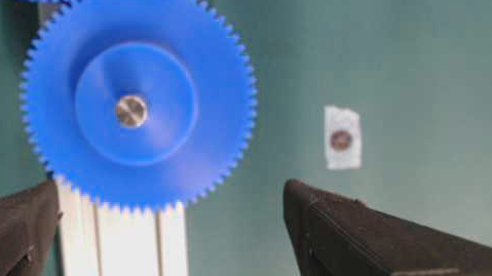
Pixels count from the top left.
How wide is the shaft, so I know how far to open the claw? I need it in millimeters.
About 12 millimetres.
